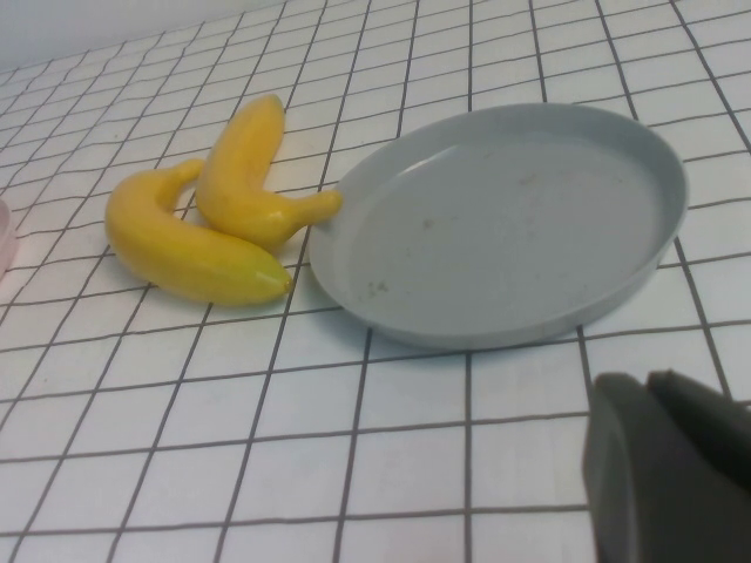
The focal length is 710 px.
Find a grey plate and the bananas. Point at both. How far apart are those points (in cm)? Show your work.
Grey plate: at (505, 224), depth ≈ 37.5 cm
Bananas: at (189, 251), depth ≈ 38.5 cm
Offset across the image ≈ 16.9 cm
Depth offset = 38.5 − 37.5 = 1.0 cm
Straight-line distance = √(offset across the image² + depth offset²) = √(16.9² + 1.0²) = 16.9 cm
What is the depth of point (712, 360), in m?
0.281
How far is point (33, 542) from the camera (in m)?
0.311
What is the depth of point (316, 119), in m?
0.537
